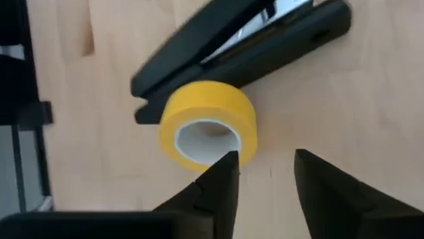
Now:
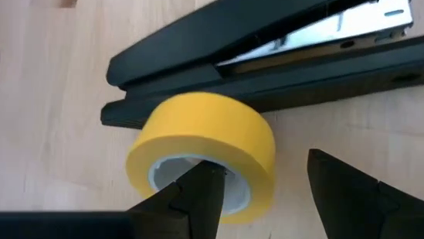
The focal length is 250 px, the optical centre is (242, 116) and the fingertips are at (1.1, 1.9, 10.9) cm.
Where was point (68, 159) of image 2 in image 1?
[119, 158]
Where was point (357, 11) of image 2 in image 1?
[278, 0]
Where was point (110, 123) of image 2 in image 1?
[143, 121]
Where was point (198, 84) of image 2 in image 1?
[190, 79]
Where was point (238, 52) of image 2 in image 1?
[211, 51]
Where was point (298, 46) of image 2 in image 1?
[248, 35]
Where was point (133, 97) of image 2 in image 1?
[152, 99]
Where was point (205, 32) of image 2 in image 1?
[187, 43]
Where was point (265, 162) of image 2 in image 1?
[247, 118]
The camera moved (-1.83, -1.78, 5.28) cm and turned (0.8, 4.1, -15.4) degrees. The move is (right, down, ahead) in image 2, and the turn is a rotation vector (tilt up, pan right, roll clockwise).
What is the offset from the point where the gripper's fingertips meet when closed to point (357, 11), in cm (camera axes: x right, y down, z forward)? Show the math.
Match in image 1: (278, 0)
Lens distortion: small
With the camera's turn undone = (278, 0) rotated by (-0.8, -4.1, 15.4) degrees = (288, 17)
Shift in x = 288 - 357 = -69 px
Pixels from centre = 288 - 242 = 46 px
Depth = (focal length * move right - pixels from centre * move ahead) / shift = (250 * (-1.83) - 46 * 5.28) / (-69) = (-457.5 - 242.88) / (-69) = -700.38 / (-69) = 10.2 cm
Right of the camera = (x - centre x) * depth / focal length = (357 - 242) * 10.2 / 250 = 4.7 cm
Down from the camera = (y - centre y) * depth / focal length = (11 - 116) * 10.2 / 250 = -4.3 cm
From the fingertips = (right, down, depth) - fingertips = (4.7, -4.3, 10.2) - (1.1, 1.9, 10.9) = (3.6, -6.2, -0.7) cm
Is that point where the fingertips would close? no
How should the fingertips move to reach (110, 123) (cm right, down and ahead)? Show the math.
Match in image 1: (143, 121)
Lens distortion: small
With the camera's turn undone = (143, 121) rotated by (-0.8, -4.1, 15.4) degrees = (124, 95)
Shift in y = 95 - 123 = -28 px
Pixels from centre = 95 - 116 = -21 px
Depth = (focal length * move down - pixels from centre * move ahead) / shift = (250 * (-1.78) - (-21) * 5.28) / (-28) = (-445 - (-110.88)) / (-28) = -334.12 / (-28) = 11.9 cm
Right of the camera = (x - centre x) * depth / focal length = (110 - 242) * 11.9 / 250 = -6.3 cm
Down from the camera = (y - centre y) * depth / focal length = (123 - 116) * 11.9 / 250 = 0.3 cm
From the fingertips = (right, down, depth) - fingertips = (-6.3, 0.3, 11.9) - (1.1, 1.9, 10.9) = (-7.4, -1.6, 1.0) cm
Is that point where the fingertips would close? no
